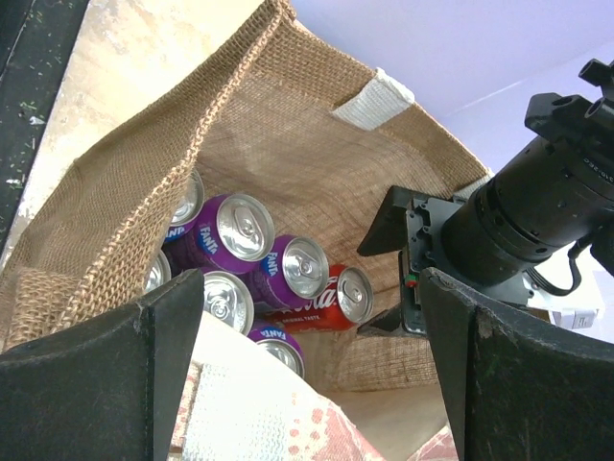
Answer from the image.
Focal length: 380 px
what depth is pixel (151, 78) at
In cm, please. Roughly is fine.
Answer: It's 39 cm away.
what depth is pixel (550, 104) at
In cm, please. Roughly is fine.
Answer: It's 18 cm away.
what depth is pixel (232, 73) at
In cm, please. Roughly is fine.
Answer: It's 15 cm away.
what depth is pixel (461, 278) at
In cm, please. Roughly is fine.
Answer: It's 24 cm away.
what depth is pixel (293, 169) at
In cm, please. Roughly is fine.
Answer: It's 29 cm away.
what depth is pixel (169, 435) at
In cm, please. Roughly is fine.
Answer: It's 11 cm away.
